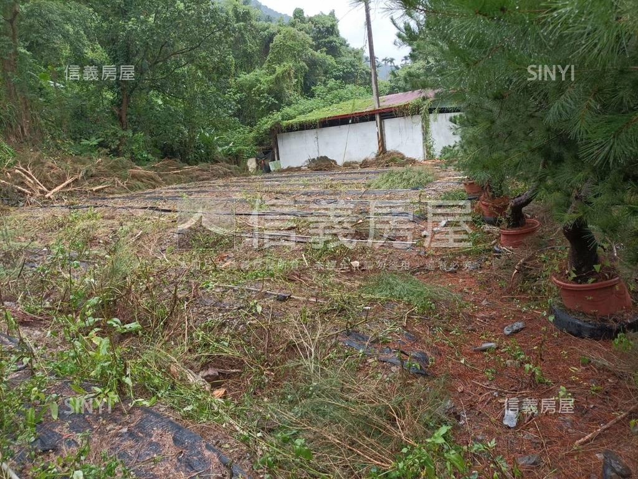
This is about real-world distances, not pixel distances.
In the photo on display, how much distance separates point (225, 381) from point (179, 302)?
2.62 feet

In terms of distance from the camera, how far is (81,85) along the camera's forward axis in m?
12.3

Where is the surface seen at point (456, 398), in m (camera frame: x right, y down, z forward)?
(0.70, 0.82, 2.36)

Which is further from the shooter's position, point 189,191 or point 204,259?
point 189,191

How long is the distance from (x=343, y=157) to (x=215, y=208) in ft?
28.0

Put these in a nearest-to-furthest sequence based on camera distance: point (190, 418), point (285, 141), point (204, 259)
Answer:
point (190, 418) → point (204, 259) → point (285, 141)

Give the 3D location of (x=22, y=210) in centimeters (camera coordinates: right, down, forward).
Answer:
(-505, -49, 780)

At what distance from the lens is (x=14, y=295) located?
327 centimetres

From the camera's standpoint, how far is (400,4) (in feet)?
5.39

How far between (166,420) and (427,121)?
39.0 ft

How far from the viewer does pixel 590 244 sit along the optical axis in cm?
286

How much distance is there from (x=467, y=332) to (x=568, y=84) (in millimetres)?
1768

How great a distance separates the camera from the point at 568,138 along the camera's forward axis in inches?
92.2

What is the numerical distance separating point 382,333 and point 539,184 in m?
1.25

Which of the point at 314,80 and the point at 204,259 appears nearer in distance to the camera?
the point at 204,259

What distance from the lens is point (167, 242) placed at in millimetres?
4896

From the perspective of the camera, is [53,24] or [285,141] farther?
[285,141]

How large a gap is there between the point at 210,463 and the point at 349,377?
82cm

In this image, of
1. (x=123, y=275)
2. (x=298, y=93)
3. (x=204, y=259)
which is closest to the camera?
(x=123, y=275)

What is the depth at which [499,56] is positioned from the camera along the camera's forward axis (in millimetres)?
1662

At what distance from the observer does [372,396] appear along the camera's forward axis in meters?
2.14

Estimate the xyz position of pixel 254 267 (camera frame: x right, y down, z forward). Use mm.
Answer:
(-570, 245, 4059)

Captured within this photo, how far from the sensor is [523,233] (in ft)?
14.0
